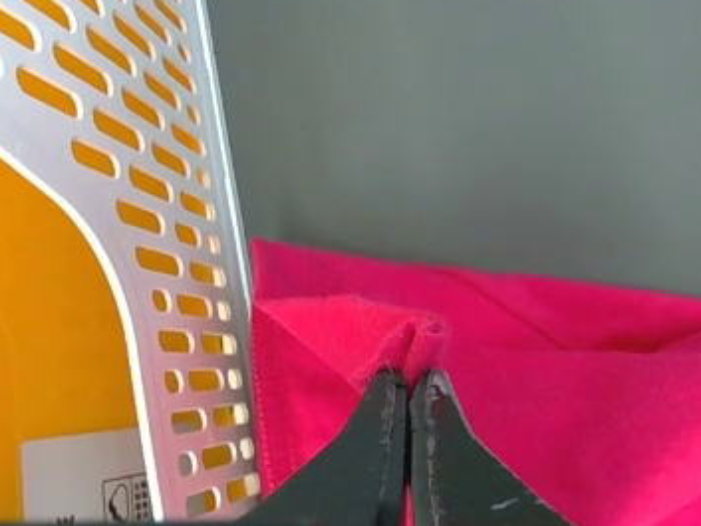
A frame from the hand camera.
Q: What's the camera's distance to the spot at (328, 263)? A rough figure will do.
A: 29 centimeters or so.
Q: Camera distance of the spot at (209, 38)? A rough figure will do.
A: Depth: 32 centimeters.
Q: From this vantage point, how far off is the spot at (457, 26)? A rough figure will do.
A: About 29 centimeters.
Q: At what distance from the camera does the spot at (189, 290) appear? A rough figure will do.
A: It's about 25 centimeters away.
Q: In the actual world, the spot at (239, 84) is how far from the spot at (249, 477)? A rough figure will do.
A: Straight line: 15 centimeters.
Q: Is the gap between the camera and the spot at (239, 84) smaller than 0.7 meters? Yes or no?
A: Yes.
